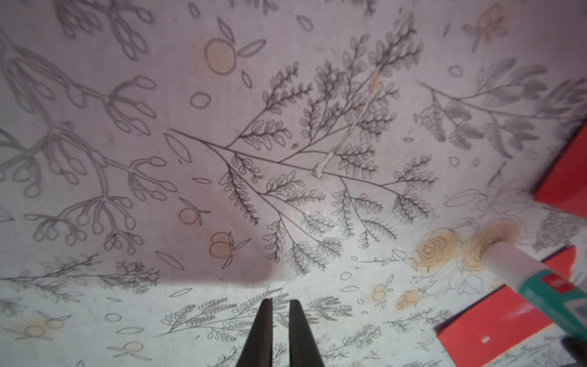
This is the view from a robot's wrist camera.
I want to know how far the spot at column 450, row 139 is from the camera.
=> 86 mm.
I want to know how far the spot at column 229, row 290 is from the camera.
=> 99 mm.
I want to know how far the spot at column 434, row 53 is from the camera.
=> 70 mm.
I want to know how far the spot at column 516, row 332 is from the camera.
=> 172 mm.
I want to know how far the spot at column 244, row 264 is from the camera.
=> 94 mm.
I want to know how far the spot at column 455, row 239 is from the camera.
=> 114 mm.
